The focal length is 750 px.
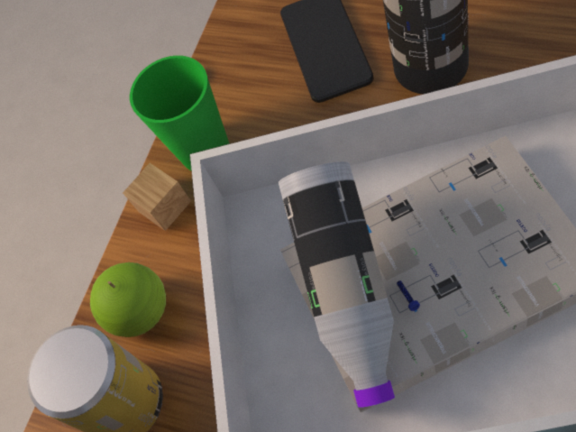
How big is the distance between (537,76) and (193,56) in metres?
0.384

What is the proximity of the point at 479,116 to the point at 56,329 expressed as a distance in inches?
50.02

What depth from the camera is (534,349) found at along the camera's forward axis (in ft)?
2.007

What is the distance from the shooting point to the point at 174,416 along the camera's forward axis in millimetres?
657

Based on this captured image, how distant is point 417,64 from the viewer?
2.340ft

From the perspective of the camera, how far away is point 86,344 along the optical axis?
1.914 feet

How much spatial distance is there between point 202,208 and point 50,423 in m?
0.242

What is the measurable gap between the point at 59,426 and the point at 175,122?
295 millimetres

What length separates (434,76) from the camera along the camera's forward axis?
28.57 inches

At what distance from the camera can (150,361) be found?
686mm

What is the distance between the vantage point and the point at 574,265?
1.998ft

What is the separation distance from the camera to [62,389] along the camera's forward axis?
1.872 feet

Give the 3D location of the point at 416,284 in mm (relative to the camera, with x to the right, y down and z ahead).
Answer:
(108, 58, 631)

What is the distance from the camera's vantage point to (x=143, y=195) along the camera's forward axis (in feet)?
2.373

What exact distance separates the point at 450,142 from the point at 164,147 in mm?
298

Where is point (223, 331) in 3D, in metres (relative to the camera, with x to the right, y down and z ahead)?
(-0.054, 0.096, 0.618)

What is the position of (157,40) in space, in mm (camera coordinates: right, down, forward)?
(-357, -480, 2036)
